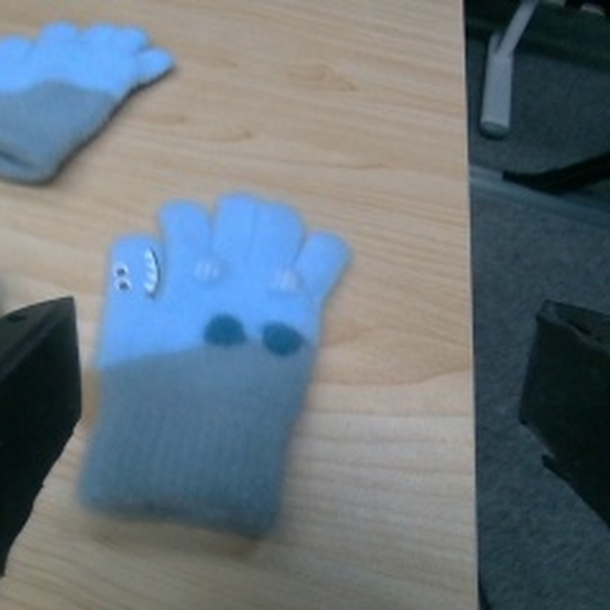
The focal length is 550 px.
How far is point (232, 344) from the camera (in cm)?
18.1
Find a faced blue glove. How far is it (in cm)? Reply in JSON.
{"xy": [217, 369], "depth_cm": 17.4}
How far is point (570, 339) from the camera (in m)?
0.08
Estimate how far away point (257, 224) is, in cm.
22.0
